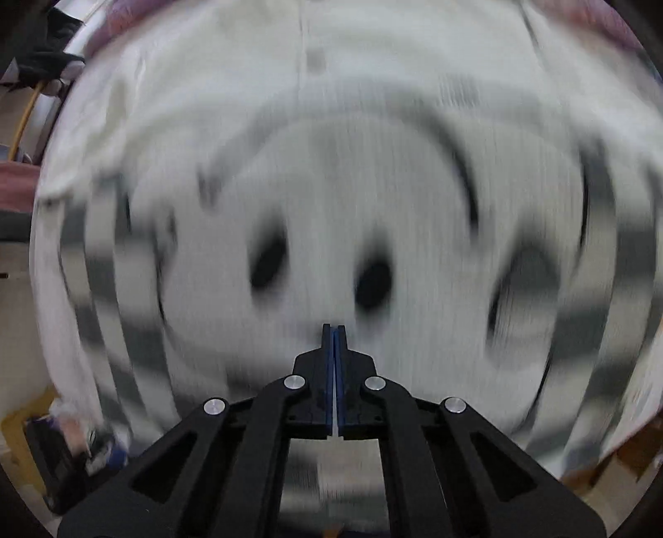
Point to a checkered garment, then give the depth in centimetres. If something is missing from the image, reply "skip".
column 323, row 199, 12.6 cm
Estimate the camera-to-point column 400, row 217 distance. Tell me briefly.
Roughly 12.2 cm.
